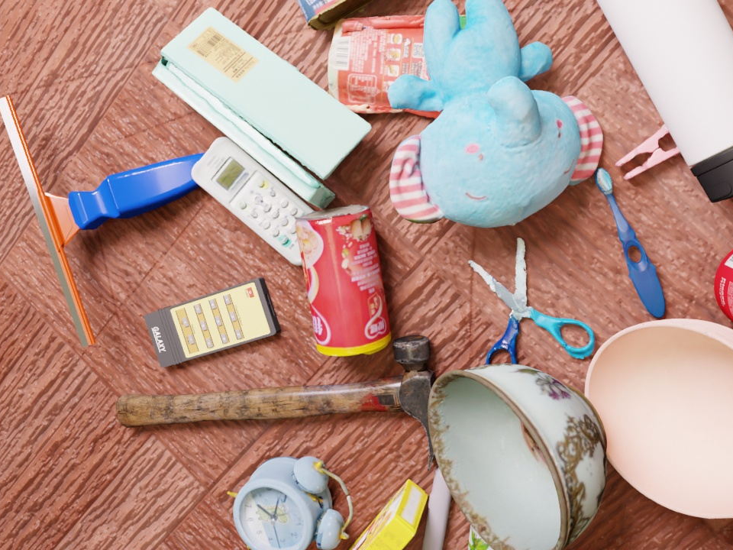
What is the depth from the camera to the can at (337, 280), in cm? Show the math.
Edge pixels: (333, 208), (358, 354)
Actual size across the line of sight ≈ 12.9 cm
Apparent size = √((358 − 333)² + (354 − 208)²) = 148 px
Focal length ≈ 700 px
Depth = focal length × actual size / apparent size = 700 × 12.9 / 148 = 61.0 cm
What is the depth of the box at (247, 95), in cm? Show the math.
Edge pixels: (173, 38), (339, 164)
Actual size across the line of sight ≈ 18.3 cm
Apparent size = √((339 − 173)² + (164 − 38)²) = 208 px
Depth = focal length × actual size / apparent size = 700 × 18.3 / 208 = 61.6 cm
